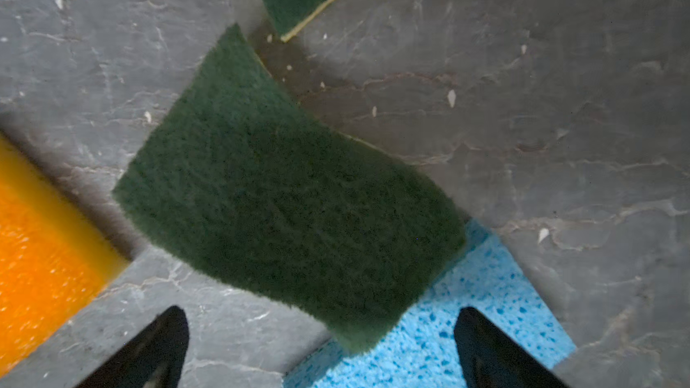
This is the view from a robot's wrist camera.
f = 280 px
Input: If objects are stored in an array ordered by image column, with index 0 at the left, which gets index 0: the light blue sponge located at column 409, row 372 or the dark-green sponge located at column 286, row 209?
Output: the dark-green sponge
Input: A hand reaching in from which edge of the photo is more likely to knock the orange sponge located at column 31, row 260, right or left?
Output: left
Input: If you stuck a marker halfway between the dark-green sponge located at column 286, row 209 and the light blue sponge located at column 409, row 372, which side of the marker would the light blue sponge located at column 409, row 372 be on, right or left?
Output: right
